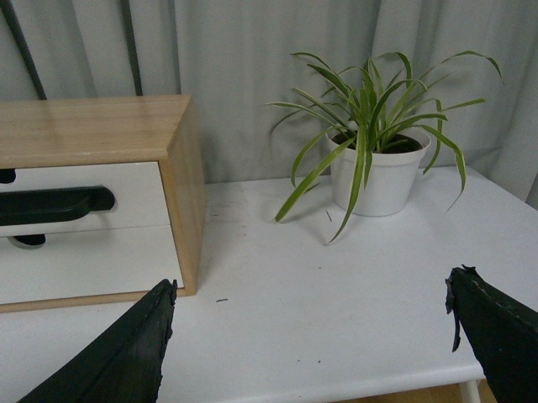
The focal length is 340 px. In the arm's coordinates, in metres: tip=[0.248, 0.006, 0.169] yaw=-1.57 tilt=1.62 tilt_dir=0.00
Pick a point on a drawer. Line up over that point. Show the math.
Drawer: at (126, 181)
Spot straight below the gripper: below the picture
Gap right in the picture ≈ -0.159 m
Gap up in the picture ≈ 0.244 m
Picture right, in the arm's axes = (cos(yaw), sin(yaw)) = (cos(-1.57), sin(-1.57)) = (0.001, -1.000)
Picture up, in the arm's axes = (-sin(yaw), cos(yaw)) = (1.000, 0.001)
Move = gap right × picture right + gap up × picture up = -0.159 × (0.001, -1.000) + 0.244 × (1.000, 0.001) = (0.244, 0.159) m
Goal = tip + move = (0.248, 0.006) + (0.244, 0.159) = (0.492, 0.165) m
Distance to move = √(0.244² + 0.159²) = 0.291 m
Already lined up (within 0.02 m)? 0.291 ≥ 0.02, so no
